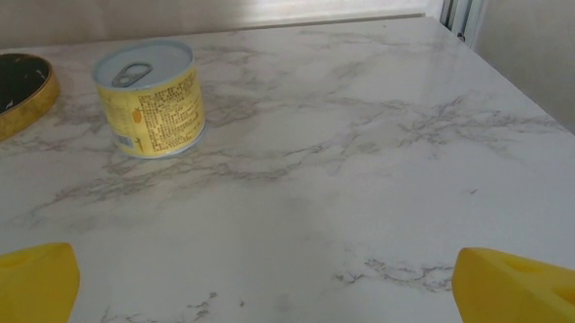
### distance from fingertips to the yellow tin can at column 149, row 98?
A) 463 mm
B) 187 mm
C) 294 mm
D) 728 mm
B

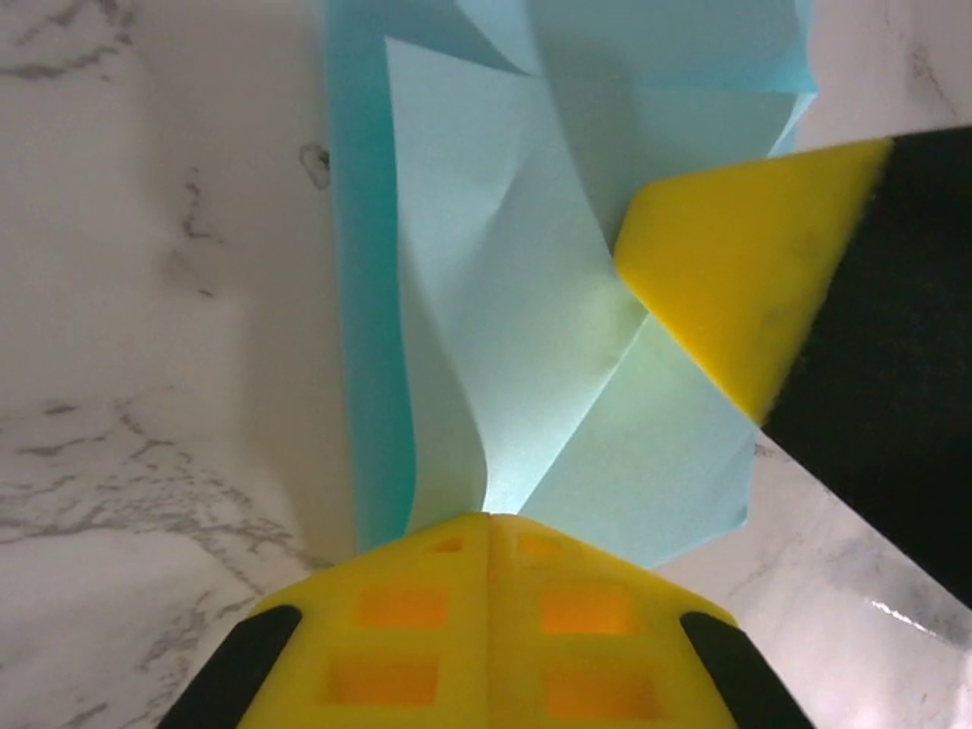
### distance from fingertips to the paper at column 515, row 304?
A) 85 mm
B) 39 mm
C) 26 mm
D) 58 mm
B

